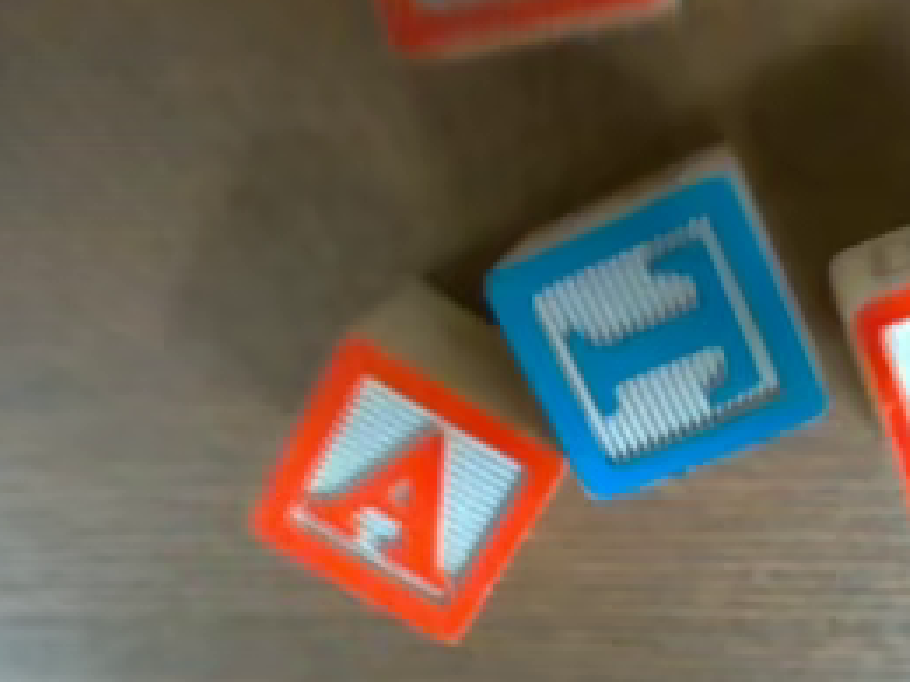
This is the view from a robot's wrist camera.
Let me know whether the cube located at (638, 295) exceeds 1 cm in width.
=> yes
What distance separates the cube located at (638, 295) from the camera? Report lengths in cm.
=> ~12.8 cm
